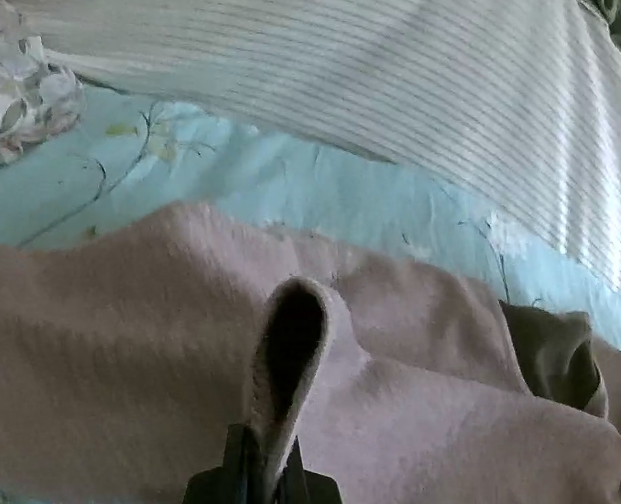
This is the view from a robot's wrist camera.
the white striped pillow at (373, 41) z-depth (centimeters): 37
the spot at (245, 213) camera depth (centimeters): 34
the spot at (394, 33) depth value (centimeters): 37
